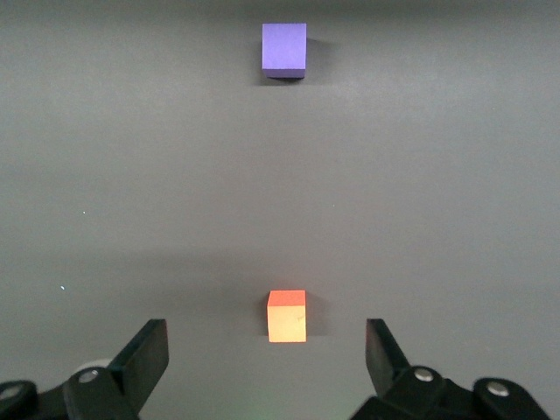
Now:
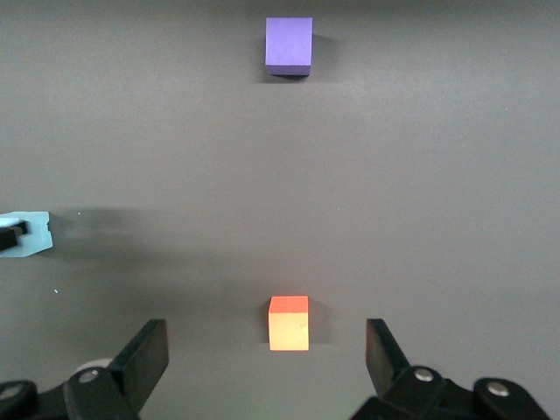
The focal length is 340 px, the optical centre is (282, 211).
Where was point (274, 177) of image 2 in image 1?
[271, 175]
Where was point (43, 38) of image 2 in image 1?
[48, 43]
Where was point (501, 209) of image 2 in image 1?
[490, 205]
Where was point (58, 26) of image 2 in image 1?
[62, 32]
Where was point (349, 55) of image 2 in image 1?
[342, 58]
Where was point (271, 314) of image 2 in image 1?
[270, 307]
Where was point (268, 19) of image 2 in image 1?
[264, 25]
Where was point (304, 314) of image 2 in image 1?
[302, 307]
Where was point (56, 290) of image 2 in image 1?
[62, 287]
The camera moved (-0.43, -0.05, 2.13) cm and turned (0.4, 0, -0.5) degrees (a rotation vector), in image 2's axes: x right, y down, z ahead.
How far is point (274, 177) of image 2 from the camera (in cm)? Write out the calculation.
Same point in image 1: (271, 175)
Lens distortion: small
Corrected for the turn = (271, 175) rotated by (-0.4, 0, 0.5) degrees = (271, 177)
Disparity in x = 271 − 274 = -3 px, too small to triangulate
Depth by eye ≈ 53.4 cm
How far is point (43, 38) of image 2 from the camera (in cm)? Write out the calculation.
Same point in image 1: (48, 43)
Lens distortion: small
Corrected for the turn = (48, 43) rotated by (-0.4, 0, 0.5) degrees = (50, 44)
Disparity in x = 50 − 43 = 7 px, too small to triangulate
Depth by eye ≈ 51.6 cm
